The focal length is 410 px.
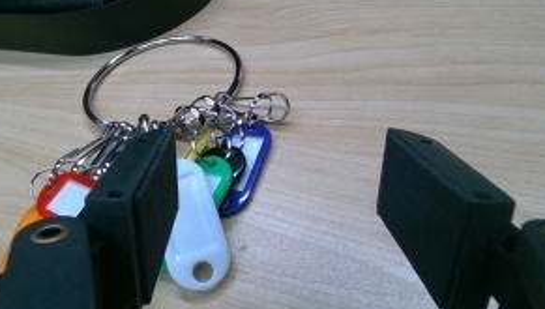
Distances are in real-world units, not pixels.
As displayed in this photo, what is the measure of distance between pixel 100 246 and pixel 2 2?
0.296 m

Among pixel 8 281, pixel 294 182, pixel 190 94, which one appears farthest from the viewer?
pixel 190 94

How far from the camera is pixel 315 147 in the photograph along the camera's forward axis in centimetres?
17.4

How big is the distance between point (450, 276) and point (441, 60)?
14.8 cm

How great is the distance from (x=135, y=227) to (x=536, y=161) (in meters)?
0.149

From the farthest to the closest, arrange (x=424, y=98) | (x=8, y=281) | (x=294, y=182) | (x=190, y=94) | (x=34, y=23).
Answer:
(x=34, y=23), (x=190, y=94), (x=424, y=98), (x=294, y=182), (x=8, y=281)

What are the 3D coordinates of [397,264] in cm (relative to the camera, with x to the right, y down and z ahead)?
(4.1, 3.6, 13.7)

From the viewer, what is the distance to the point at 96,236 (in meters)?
0.071

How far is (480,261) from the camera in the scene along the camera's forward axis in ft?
0.248

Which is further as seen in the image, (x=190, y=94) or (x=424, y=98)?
(x=190, y=94)

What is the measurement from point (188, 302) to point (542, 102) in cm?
16.3

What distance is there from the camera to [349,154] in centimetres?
17.0

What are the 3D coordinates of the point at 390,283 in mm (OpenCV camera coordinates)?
(37, 41, 133)

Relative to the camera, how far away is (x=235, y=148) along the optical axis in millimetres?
167

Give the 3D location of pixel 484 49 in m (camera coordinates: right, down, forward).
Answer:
(0.102, -0.051, 0.202)

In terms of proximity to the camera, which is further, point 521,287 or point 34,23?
point 34,23

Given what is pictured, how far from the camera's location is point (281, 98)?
0.195 meters

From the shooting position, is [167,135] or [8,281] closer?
[8,281]

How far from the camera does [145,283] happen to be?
0.250 ft

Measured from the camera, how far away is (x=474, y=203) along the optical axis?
7.2 cm

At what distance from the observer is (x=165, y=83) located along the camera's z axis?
0.217m

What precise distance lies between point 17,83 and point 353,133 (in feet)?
0.663

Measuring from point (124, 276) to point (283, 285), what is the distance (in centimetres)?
7.4
